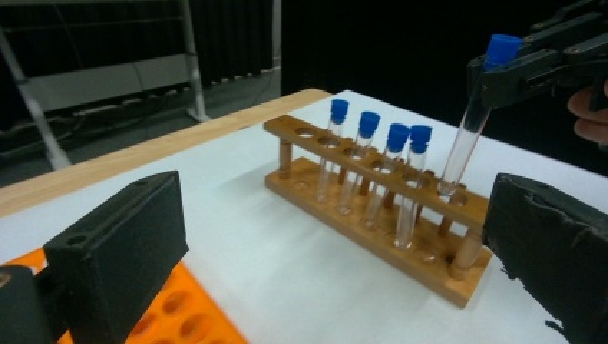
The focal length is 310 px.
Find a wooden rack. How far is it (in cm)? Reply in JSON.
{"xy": [450, 273], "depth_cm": 26.3}
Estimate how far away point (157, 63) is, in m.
1.635
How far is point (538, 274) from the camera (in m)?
0.071
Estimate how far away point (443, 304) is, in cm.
25.8
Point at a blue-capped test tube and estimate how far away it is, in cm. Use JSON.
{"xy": [339, 103], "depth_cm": 28.2}
